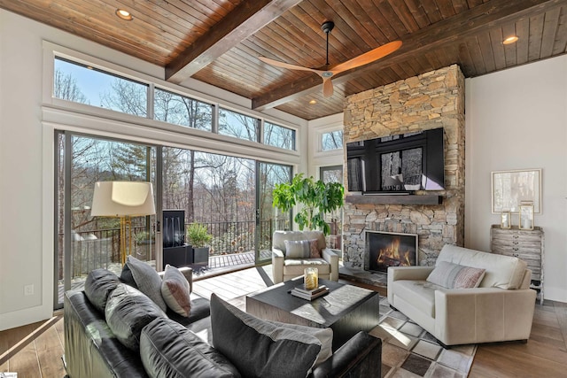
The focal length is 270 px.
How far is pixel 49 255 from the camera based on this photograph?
312cm

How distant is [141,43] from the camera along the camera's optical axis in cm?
345

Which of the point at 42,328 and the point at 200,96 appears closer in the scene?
the point at 42,328

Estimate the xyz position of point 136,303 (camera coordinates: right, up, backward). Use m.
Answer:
(-0.80, -0.62, -1.49)

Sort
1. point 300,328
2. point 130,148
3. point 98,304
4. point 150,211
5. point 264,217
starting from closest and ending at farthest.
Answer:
point 300,328 < point 98,304 < point 150,211 < point 130,148 < point 264,217

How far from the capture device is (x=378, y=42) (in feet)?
11.1

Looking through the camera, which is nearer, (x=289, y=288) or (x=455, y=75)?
(x=289, y=288)

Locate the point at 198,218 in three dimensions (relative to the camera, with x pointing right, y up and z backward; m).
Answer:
(-1.70, -0.59, -5.51)

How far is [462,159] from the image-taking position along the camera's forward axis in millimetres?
4242

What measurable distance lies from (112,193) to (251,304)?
65.1 inches

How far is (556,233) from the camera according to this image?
3697 millimetres

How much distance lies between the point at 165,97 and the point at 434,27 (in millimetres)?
3730

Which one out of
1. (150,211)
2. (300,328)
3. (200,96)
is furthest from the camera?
(200,96)

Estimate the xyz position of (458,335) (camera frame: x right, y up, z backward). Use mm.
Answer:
(1606, -1350, -2514)

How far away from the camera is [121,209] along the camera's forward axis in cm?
244

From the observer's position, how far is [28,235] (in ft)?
9.80

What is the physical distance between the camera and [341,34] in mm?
3225

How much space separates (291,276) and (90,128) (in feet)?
10.9

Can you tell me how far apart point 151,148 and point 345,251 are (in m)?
3.83

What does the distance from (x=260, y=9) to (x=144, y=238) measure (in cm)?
333

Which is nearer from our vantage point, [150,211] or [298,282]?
[150,211]

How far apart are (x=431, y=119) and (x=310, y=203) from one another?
2495 mm

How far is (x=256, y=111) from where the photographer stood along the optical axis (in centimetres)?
550
